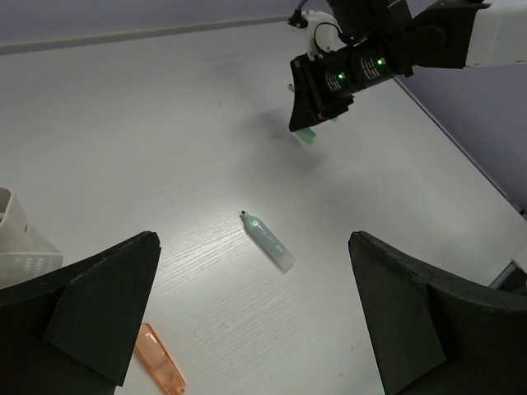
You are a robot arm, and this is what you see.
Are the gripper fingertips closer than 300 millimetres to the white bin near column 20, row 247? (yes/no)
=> yes
